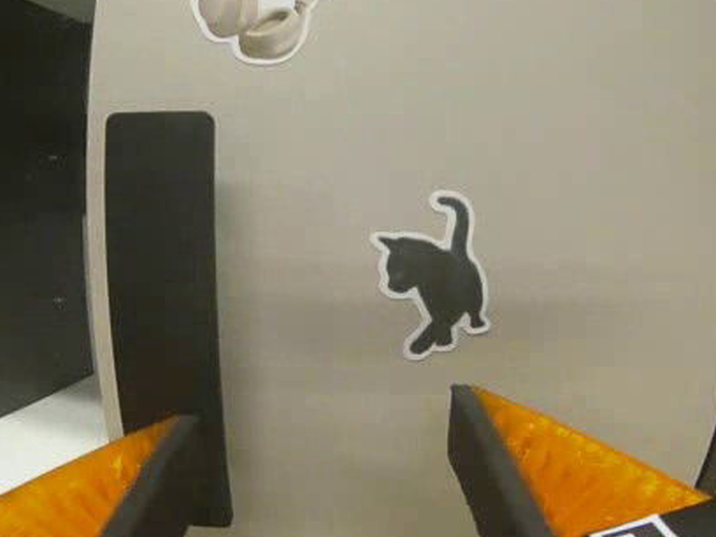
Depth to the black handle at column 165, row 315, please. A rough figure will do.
6 inches or so.
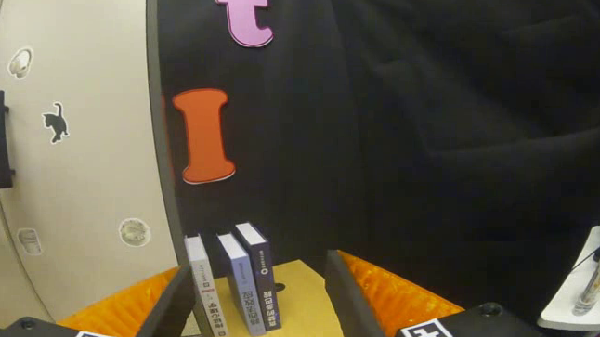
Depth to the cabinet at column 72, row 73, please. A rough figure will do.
11 inches or so.
